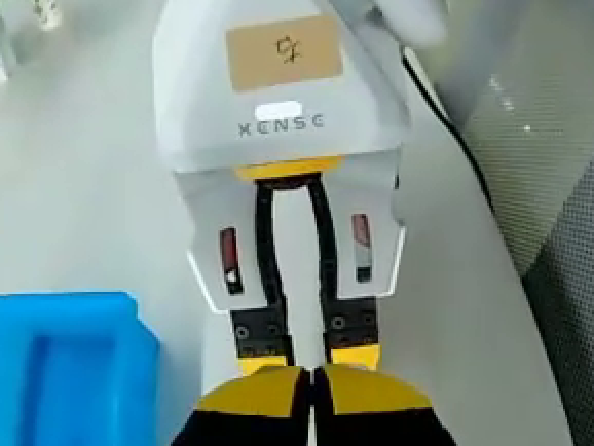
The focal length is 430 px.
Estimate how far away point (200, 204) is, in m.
0.16
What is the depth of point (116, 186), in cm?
35.5
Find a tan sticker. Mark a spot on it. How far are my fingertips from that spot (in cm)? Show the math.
Where the fingertips would meet: pixel (320, 372), depth: about 11.6 cm
Tan sticker: pixel (284, 54), depth: about 9.2 cm
Ahead = object depth - fingertip depth = 9.2 - 11.6 = -2.4 cm
Right of the fingertips: about -0.9 cm
Down from the fingertips: about -8.3 cm
Straight-line distance = sqrt(ahead^2 + right^2 + down^2) = sqrt((-2.4)^2 + (-0.9)^2 + (-8.3)^2) = 8.7 cm
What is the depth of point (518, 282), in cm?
24.8
